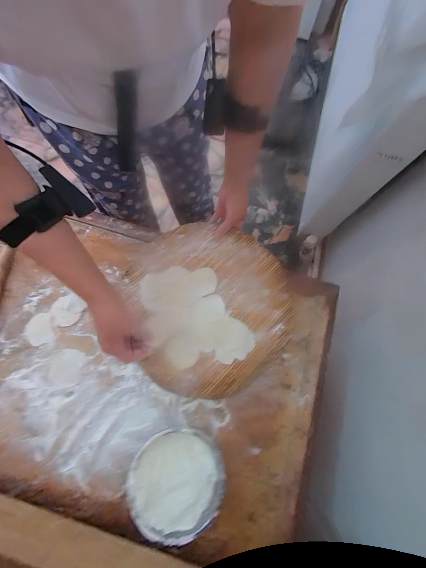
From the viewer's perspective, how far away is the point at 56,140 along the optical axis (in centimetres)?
45.2

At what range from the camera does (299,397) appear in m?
0.429

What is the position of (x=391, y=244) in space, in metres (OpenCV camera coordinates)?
(0.485, -0.108, 0.593)

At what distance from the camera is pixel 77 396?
0.411 meters

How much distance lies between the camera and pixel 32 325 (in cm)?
43.9

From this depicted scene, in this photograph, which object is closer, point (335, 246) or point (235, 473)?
point (235, 473)

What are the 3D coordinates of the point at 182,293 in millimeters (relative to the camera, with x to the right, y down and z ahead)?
(-64, 21, 464)

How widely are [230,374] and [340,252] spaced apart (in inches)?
26.79

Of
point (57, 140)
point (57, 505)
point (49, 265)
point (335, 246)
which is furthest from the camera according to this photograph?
point (335, 246)

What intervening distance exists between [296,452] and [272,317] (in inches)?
9.69

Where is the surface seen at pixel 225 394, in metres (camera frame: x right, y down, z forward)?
(0.024, 0.211, 0.417)

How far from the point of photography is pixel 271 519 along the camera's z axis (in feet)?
1.215

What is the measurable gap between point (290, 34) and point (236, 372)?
50.9 cm

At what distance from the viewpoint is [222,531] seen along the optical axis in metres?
0.367

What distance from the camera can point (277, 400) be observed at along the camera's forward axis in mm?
418

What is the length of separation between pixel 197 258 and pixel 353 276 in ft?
1.928

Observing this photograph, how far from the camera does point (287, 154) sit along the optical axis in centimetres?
131.1

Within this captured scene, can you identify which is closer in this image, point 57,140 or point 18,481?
point 18,481

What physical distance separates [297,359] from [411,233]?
0.409 meters

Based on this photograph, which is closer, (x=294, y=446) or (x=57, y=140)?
(x=294, y=446)

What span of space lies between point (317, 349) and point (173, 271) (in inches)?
13.61

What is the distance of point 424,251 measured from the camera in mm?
472

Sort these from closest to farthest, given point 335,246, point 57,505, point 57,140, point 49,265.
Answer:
point 49,265 < point 57,505 < point 57,140 < point 335,246
